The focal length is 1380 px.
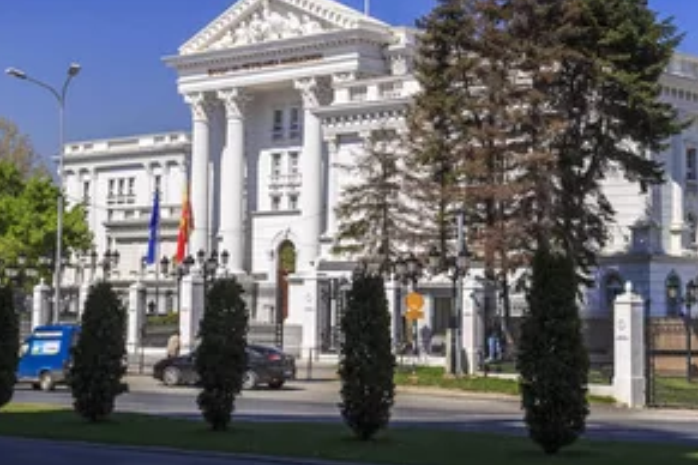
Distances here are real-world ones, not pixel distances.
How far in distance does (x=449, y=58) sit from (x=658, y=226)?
60.1 ft

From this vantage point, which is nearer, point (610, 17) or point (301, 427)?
point (301, 427)

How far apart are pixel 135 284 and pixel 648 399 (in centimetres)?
3291

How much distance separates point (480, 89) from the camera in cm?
4945

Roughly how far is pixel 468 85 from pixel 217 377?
26619 millimetres

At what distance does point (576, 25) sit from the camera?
48.1 metres

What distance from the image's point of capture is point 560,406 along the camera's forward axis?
67.5ft

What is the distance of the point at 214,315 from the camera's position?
83.9 ft

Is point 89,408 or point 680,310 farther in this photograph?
point 680,310

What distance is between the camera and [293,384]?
4772cm

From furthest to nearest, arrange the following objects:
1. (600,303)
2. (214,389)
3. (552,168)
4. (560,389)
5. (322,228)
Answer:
(322,228), (600,303), (552,168), (214,389), (560,389)

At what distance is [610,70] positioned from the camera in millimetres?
47574

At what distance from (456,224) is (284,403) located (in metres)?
14.1

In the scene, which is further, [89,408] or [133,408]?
[133,408]

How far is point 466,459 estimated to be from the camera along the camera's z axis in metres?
20.2

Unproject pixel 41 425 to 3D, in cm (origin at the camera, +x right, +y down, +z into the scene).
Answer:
(-568, 357, 2637)

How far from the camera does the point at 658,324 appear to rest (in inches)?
1832

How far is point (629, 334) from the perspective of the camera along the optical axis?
3855cm

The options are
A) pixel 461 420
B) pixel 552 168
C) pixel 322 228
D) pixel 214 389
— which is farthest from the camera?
pixel 322 228

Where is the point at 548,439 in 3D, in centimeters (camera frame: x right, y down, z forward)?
(297, 309, 2062)

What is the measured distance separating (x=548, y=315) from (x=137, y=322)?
43946 millimetres

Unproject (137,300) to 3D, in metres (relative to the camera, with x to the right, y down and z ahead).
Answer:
(-9.59, 3.09, 64.15)

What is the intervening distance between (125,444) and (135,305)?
136 ft
